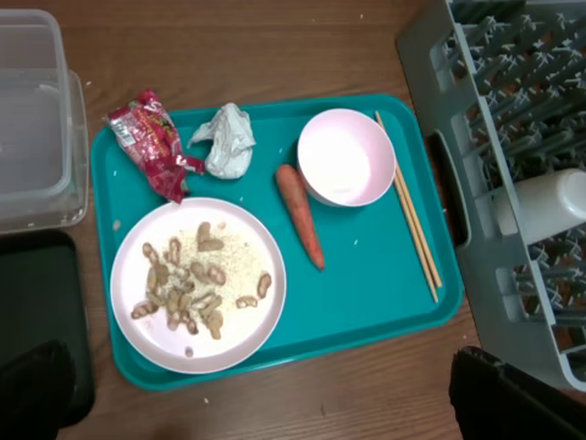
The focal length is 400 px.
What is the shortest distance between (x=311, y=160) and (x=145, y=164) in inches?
7.56

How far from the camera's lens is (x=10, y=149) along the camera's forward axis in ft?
1.37

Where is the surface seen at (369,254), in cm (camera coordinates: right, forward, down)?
(9.3, 49.5, 4.3)

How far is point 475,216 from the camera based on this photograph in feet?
1.62

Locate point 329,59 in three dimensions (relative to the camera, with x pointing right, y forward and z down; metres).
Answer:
(0.049, 0.548, -0.220)

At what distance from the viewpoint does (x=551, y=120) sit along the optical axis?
22.39 inches

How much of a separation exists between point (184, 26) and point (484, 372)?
1.768 ft

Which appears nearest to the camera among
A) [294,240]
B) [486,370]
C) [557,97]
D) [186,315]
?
[486,370]

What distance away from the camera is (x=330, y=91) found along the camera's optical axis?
537mm

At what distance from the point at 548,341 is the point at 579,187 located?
16.3 cm

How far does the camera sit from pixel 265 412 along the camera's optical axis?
429mm

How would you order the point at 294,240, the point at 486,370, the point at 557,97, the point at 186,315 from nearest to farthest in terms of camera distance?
the point at 486,370 → the point at 186,315 → the point at 294,240 → the point at 557,97

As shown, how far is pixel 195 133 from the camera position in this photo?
17.82 inches

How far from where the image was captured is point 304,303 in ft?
1.51

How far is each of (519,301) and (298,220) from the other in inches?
10.24

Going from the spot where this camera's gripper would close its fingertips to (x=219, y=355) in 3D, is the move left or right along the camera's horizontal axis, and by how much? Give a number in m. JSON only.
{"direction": "left", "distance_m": 0.072}

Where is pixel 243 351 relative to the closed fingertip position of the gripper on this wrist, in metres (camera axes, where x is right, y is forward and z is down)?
(-0.045, 0.326, 0.106)

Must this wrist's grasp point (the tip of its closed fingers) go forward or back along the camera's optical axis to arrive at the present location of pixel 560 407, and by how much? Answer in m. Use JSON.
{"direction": "back", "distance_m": 0.027}

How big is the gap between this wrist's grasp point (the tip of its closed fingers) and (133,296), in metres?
0.36

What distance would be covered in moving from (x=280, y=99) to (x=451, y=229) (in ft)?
0.92

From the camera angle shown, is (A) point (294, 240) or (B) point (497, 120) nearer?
(A) point (294, 240)

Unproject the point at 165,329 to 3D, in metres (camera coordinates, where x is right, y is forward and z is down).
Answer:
(-0.136, 0.414, 0.117)

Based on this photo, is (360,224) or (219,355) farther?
(360,224)

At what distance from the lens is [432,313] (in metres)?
0.50

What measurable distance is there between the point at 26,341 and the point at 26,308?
0.109 feet

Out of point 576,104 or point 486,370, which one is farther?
point 576,104

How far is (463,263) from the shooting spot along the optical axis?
51.9 cm
